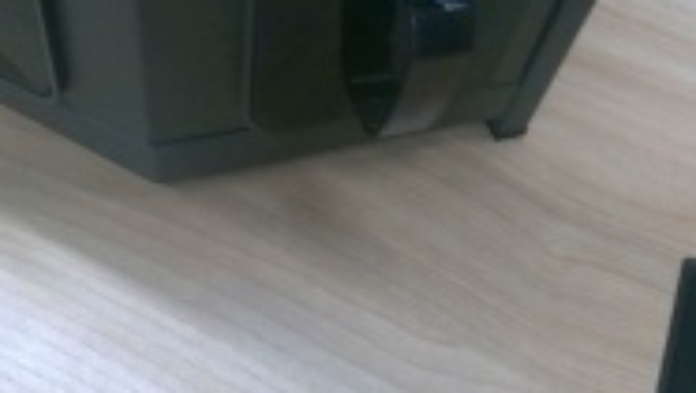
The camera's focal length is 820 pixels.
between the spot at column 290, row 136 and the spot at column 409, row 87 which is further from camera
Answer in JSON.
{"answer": "spot at column 290, row 136"}
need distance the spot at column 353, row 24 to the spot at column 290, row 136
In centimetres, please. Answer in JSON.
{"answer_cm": 5.2}
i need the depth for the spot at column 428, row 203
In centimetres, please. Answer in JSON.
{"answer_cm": 28.1}
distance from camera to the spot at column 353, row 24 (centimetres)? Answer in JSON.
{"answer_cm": 21.7}
